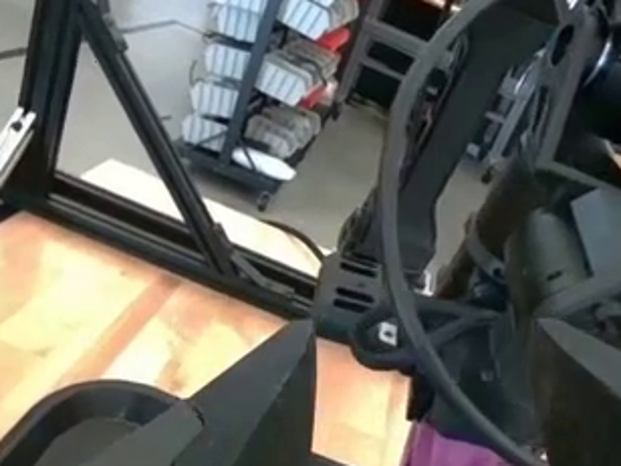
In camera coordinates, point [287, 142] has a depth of 286.6 centimetres.
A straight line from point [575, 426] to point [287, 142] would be 281.4 centimetres long.
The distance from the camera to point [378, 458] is 53.5 centimetres.
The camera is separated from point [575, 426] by 8.6 centimetres.
